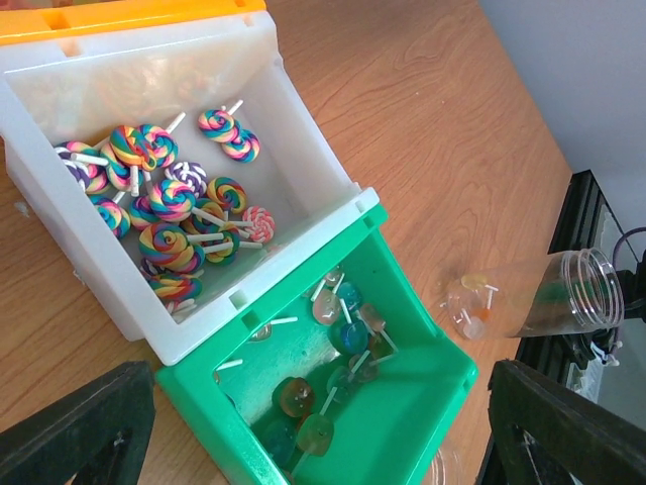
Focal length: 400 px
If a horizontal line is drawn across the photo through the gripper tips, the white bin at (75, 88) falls above it.
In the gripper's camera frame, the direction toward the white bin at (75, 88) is up.
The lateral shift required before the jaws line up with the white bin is 0.100 m left.
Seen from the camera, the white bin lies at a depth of 0.158 m.
